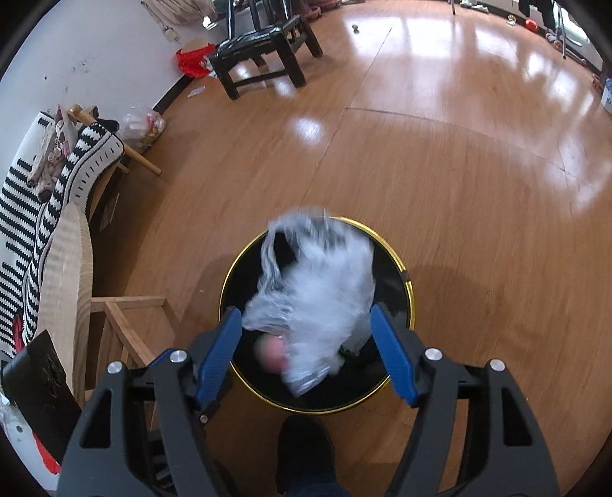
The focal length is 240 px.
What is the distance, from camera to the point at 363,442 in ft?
1.233

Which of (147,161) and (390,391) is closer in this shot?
(390,391)

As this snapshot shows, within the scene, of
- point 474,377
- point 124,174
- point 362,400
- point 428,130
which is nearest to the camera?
point 474,377

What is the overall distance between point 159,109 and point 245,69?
0.825 m

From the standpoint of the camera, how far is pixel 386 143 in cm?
58.9

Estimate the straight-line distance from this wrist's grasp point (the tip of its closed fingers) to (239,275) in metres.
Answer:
0.209

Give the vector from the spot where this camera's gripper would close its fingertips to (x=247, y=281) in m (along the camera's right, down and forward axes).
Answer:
(-0.087, 0.008, 0.200)

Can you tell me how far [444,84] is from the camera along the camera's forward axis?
1.957 feet

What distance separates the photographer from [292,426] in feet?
1.388

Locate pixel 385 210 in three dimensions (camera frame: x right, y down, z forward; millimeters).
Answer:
(185, -97, 531)

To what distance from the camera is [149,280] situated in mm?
747

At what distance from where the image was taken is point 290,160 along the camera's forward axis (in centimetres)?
68.1

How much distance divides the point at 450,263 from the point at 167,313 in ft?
2.708

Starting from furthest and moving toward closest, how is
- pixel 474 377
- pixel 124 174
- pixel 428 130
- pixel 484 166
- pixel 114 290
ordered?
1. pixel 124 174
2. pixel 114 290
3. pixel 428 130
4. pixel 484 166
5. pixel 474 377

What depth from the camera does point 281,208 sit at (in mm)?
631

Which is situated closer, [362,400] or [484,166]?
[362,400]

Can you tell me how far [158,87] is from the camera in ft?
4.017

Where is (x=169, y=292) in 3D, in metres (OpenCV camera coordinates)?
(-0.464, 0.139, 0.687)

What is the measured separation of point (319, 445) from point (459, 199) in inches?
25.64

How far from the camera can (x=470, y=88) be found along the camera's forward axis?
0.557 m

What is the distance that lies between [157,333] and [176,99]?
5.732ft

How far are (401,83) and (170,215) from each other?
1027 millimetres

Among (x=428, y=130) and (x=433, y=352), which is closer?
(x=433, y=352)

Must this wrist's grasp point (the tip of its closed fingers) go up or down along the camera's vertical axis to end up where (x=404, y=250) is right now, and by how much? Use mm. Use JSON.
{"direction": "up", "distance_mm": 38}

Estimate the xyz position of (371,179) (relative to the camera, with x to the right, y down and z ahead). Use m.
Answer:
(0.166, -0.185, 0.568)

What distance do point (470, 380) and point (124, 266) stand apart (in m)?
1.214

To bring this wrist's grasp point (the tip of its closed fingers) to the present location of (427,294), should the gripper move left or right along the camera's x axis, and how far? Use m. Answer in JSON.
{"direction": "right", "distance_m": 0.251}
